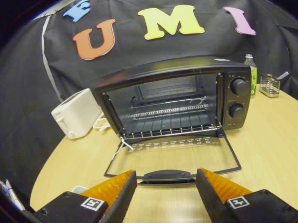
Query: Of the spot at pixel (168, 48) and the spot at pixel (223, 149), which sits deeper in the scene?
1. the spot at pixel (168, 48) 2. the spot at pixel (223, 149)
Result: 1
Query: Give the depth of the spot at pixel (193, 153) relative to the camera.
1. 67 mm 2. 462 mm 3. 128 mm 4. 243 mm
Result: 4
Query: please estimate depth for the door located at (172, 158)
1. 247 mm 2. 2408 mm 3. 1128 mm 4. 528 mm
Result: 1
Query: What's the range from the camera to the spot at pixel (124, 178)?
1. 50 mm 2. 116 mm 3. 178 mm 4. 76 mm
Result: 2
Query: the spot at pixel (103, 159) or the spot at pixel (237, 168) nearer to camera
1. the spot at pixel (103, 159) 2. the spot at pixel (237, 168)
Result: 2
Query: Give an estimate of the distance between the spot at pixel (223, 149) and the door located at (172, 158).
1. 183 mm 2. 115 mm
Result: 2
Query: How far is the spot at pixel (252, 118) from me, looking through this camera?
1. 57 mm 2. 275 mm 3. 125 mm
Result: 2
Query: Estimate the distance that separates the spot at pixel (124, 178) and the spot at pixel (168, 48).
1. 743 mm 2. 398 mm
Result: 1
